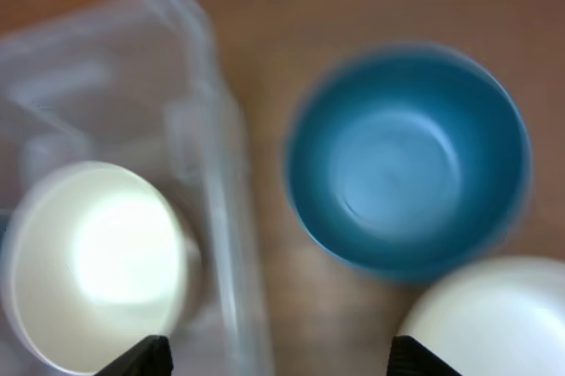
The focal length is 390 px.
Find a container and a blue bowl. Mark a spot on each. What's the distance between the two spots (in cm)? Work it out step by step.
Container: at (95, 88), depth ≈ 33.1 cm
Blue bowl: at (408, 148), depth ≈ 33.6 cm
Difference in the image plane ≈ 27.3 cm
Depth difference = 33.6 - 33.1 = 0.5 cm
Total distance = √(difference in the image plane² + depth difference²) = √(27.3² + 0.5²) = 27.3 cm
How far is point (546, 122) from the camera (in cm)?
31.9
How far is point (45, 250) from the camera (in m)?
0.354
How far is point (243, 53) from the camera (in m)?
0.390
